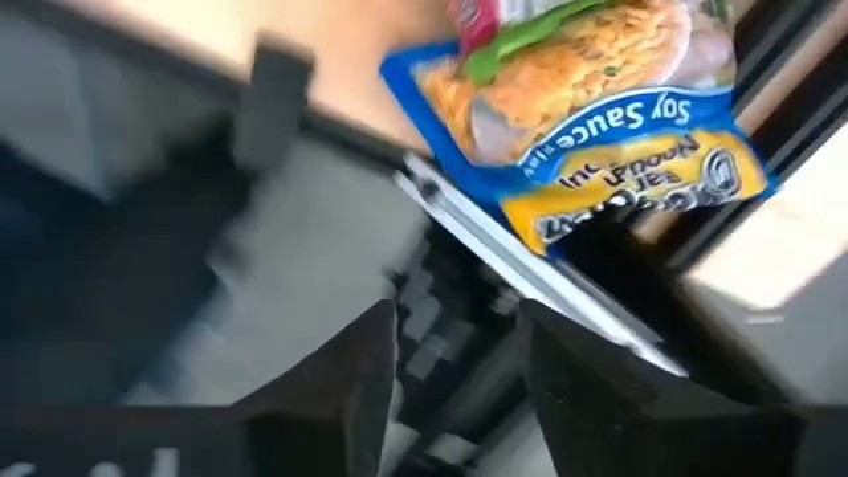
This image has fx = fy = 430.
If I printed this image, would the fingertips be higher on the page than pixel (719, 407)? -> yes
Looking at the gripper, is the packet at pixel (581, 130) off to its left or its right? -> right
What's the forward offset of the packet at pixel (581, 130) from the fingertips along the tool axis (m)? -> 0.070
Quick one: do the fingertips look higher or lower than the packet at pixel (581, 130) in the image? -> lower
